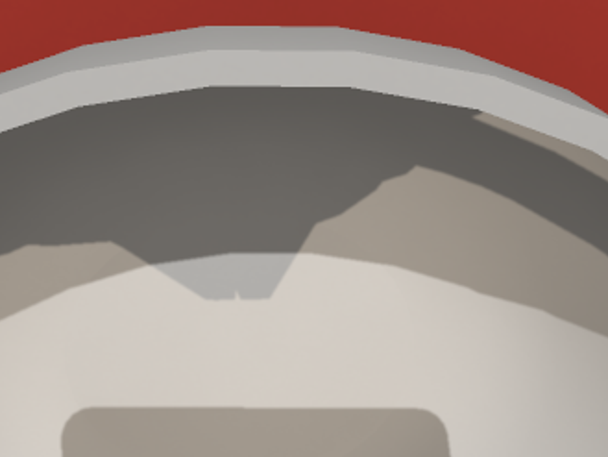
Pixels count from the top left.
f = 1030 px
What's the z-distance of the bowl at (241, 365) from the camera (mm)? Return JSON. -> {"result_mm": 148}
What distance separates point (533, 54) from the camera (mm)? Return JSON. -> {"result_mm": 131}
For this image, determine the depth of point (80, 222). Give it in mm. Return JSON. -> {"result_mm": 132}
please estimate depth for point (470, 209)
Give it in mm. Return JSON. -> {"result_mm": 132}
